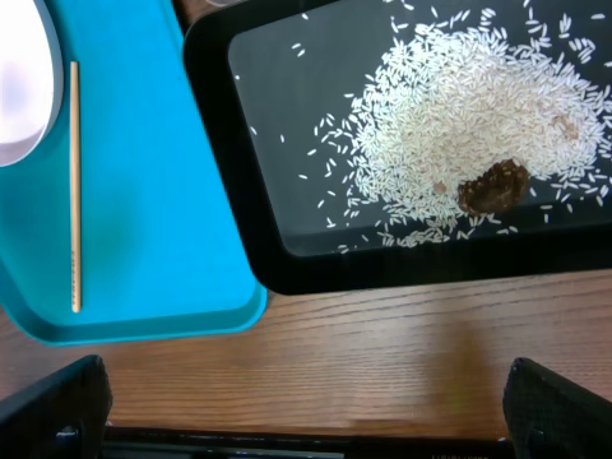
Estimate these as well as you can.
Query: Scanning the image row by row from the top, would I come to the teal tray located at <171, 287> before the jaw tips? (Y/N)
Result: Y.
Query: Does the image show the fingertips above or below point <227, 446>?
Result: The fingertips appear above point <227, 446> in the image.
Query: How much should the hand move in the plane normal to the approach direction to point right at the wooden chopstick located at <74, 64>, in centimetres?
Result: Move 17.2 cm to the left and 5.5 cm up.
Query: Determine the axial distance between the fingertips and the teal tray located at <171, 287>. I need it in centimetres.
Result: 24.2 cm forward.
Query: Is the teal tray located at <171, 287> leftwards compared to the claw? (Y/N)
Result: Y
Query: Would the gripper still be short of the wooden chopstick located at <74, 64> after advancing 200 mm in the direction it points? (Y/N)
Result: Y
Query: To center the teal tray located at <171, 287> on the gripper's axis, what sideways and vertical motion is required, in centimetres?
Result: The in-plane displacement from the gripper axis to the teal tray located at <171, 287> amounts to 12.2 cm to the left and 13.2 cm down.
